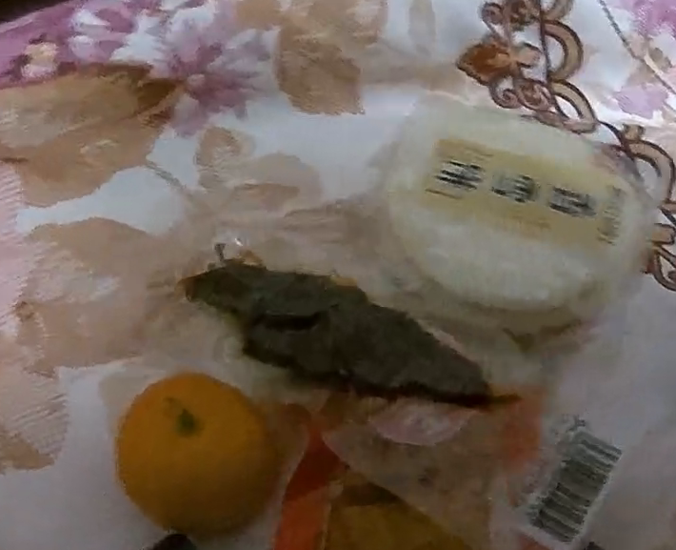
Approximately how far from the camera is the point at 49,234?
20.5 centimetres

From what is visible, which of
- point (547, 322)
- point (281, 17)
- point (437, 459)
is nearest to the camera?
point (437, 459)

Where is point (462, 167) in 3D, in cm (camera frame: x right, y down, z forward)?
(3.6, -3.2, 20.3)

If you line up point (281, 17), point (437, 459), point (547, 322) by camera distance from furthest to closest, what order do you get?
point (281, 17) > point (547, 322) > point (437, 459)

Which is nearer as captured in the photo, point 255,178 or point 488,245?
point 488,245

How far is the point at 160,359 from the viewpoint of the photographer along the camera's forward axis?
182mm

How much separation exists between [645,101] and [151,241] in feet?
0.64

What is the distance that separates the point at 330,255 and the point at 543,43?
12.1cm

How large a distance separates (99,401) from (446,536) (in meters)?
0.09

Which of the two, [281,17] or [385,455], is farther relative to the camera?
[281,17]

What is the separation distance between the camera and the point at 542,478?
0.15 metres

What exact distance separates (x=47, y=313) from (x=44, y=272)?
1.5cm

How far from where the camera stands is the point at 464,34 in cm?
23.6

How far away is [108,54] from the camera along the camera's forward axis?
195 millimetres

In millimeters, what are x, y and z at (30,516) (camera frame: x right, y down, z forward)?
(-74, 55, 152)

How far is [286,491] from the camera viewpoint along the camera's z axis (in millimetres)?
153

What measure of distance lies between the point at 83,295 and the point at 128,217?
0.097 ft

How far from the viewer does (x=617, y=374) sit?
0.593 ft

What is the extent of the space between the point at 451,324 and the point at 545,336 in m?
0.03

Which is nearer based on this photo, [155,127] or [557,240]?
[557,240]

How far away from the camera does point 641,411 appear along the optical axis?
0.17 meters

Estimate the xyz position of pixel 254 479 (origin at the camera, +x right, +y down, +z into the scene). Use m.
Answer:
(-0.018, 0.043, 0.145)

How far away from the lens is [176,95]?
210mm
